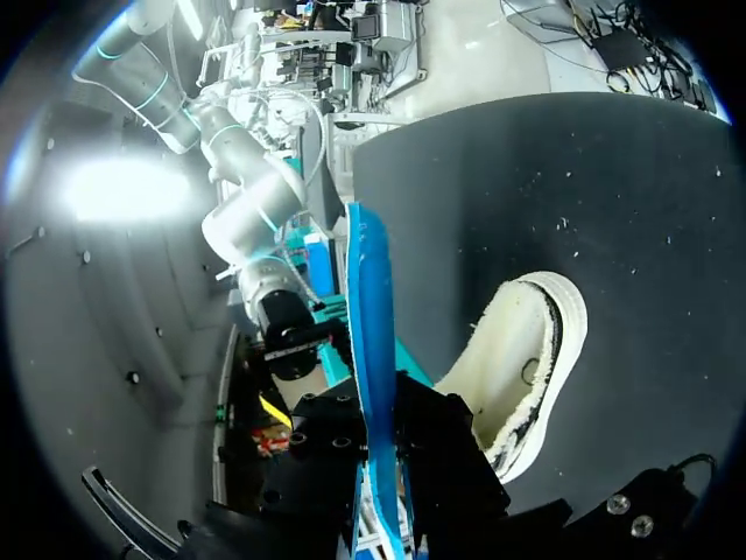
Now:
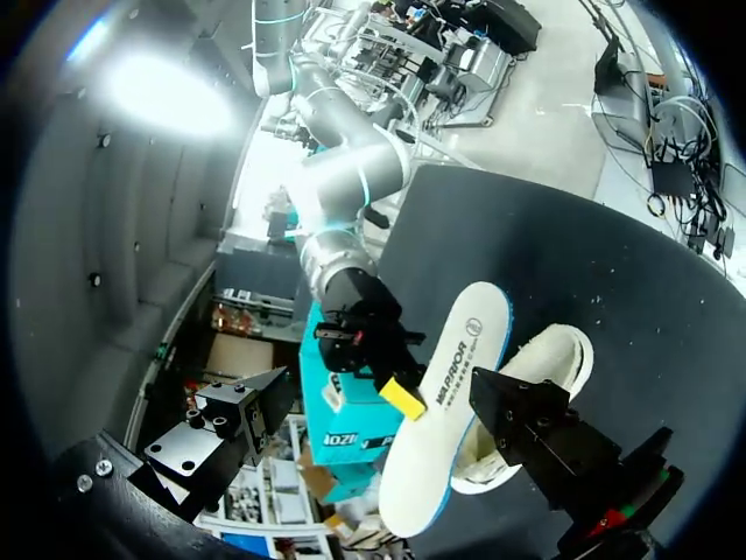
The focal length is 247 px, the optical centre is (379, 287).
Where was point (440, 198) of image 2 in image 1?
[376, 176]
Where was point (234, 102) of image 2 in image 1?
[187, 163]
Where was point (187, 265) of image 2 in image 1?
[213, 326]
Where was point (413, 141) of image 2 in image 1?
[357, 126]
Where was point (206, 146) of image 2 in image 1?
[183, 213]
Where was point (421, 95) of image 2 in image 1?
[354, 78]
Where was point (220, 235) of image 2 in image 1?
[233, 285]
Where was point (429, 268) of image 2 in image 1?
[392, 252]
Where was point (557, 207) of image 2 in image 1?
[474, 127]
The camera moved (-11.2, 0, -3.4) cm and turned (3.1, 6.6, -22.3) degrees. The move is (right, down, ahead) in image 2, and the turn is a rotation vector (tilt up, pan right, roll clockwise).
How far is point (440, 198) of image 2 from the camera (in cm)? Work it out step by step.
In image 1: (376, 176)
Lens distortion: too large to triangulate
Depth ≈ 50.8 cm
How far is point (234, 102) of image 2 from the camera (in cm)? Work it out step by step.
In image 1: (187, 163)
Lens distortion: too large to triangulate
Depth ≈ 275.0 cm
